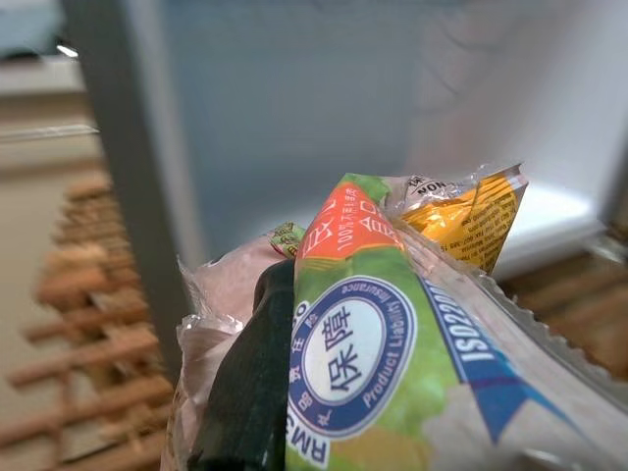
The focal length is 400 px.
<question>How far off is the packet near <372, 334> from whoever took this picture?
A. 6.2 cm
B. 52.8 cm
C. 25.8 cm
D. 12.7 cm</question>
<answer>A.</answer>
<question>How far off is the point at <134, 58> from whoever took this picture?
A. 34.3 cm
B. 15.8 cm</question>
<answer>B.</answer>
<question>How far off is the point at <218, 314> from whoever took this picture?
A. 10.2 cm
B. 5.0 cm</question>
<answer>A.</answer>
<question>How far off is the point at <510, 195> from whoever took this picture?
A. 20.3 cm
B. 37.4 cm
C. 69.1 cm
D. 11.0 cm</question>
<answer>D.</answer>
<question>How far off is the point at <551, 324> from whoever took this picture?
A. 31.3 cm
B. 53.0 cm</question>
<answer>A.</answer>
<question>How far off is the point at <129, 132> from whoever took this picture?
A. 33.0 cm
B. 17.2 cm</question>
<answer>B.</answer>
